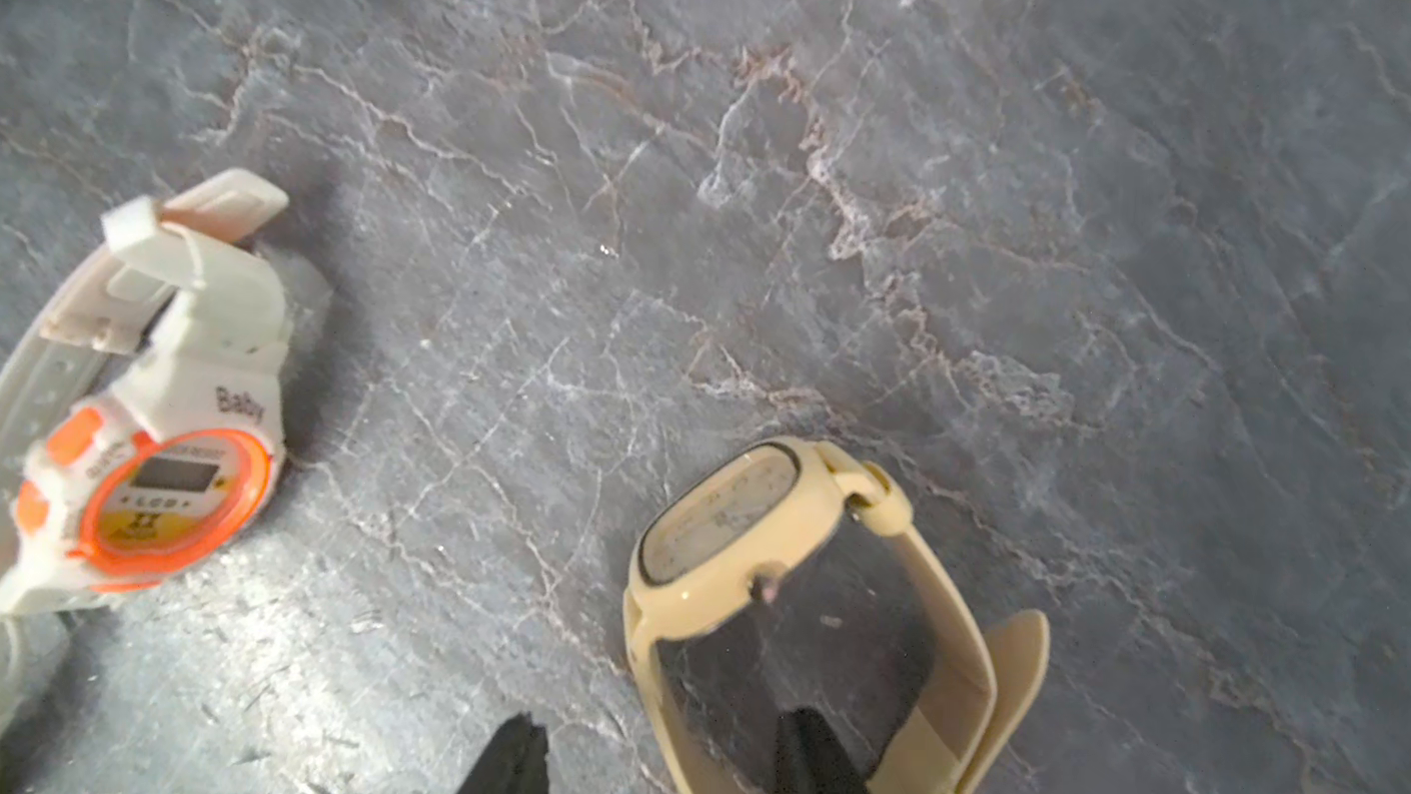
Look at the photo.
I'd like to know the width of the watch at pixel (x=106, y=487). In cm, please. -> It's about 4.5 centimeters across.
